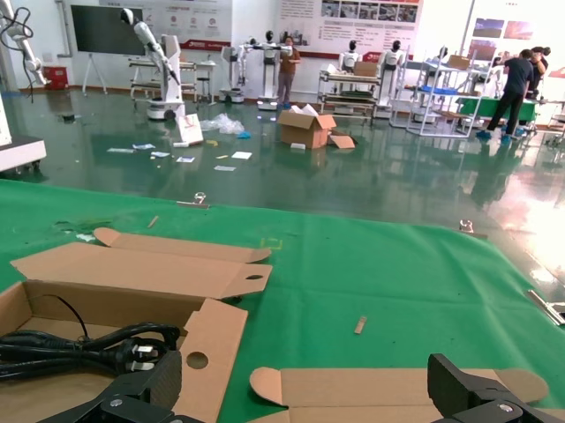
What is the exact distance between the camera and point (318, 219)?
2.397ft

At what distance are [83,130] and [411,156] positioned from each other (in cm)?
381.5

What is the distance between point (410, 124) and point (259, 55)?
257.3cm

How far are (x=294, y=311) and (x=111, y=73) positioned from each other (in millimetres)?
6394

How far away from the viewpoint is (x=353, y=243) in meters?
0.643

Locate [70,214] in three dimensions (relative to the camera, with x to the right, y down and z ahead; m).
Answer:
(-0.418, 0.002, 0.670)

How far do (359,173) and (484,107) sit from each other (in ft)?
8.795

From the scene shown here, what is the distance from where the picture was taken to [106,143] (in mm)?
3661

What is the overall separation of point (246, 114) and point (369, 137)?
6.254ft

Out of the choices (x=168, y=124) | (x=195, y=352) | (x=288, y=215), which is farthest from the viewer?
(x=168, y=124)

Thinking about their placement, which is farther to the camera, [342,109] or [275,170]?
[342,109]

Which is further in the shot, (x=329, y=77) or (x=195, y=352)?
(x=329, y=77)

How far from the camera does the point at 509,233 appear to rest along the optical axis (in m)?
2.428

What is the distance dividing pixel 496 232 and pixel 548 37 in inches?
159.40

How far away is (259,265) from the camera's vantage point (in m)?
0.528

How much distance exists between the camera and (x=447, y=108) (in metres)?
5.071

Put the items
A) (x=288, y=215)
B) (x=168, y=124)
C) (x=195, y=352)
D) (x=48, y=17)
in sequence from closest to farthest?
(x=195, y=352)
(x=288, y=215)
(x=168, y=124)
(x=48, y=17)

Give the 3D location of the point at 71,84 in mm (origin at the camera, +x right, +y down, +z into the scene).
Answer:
(-3571, -2174, 5727)

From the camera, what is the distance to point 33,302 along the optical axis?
1.332ft

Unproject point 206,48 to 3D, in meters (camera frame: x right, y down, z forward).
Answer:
(-1.241, -2.634, 5.452)

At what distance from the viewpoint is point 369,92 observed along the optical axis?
5.210m

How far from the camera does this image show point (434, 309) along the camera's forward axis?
0.483 metres

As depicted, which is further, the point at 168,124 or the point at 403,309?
the point at 168,124
